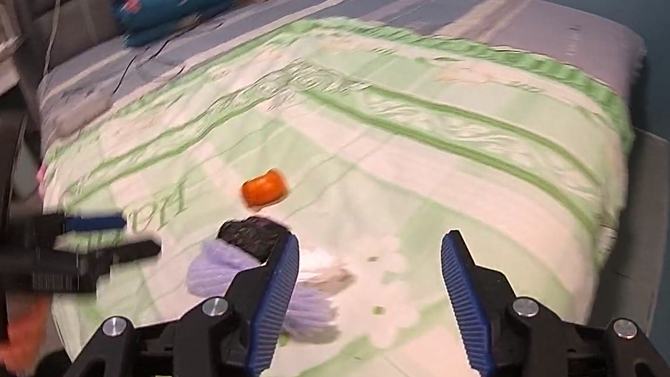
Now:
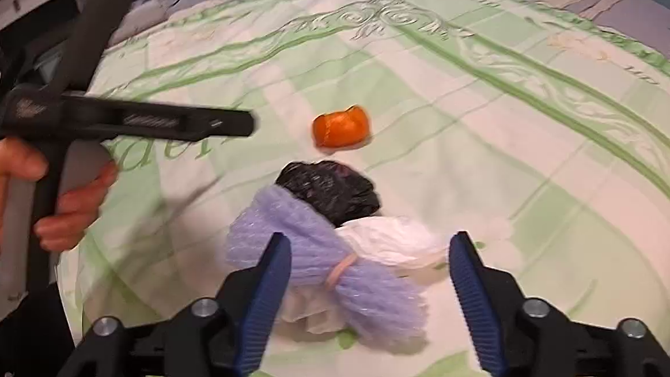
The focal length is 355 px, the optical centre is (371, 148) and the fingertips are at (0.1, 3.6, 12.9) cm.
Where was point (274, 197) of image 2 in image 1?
[213, 245]
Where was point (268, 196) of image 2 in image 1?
[209, 245]
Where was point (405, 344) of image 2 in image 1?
[321, 334]
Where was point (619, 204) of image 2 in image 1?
[493, 207]
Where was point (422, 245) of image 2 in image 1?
[324, 264]
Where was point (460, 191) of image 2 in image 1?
[357, 221]
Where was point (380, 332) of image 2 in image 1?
[301, 328]
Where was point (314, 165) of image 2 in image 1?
[242, 221]
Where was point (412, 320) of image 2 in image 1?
[323, 317]
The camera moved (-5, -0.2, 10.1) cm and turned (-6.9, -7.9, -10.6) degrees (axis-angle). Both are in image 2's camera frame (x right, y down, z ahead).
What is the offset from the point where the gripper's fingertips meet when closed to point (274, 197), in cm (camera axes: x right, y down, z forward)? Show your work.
In image 1: (213, 245)
Lens distortion: too large to triangulate
Depth by eye ≈ 20.8 cm
Right of the camera ≈ -5.9 cm
Down from the camera ≈ 3.0 cm
Offset = (right, down, depth) - fingertips = (-5.9, 3.0, 20.8) - (0.1, 3.6, 12.9) = (-6.0, -0.6, 7.9) cm
Between the fingers? no
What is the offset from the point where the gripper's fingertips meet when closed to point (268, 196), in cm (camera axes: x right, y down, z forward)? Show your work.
In image 1: (209, 245)
Lens distortion: too large to triangulate
Depth by eye ≈ 20.8 cm
Right of the camera ≈ -6.3 cm
Down from the camera ≈ 2.9 cm
Offset = (right, down, depth) - fingertips = (-6.3, 2.9, 20.8) - (0.1, 3.6, 12.9) = (-6.4, -0.7, 7.9) cm
Between the fingers? no
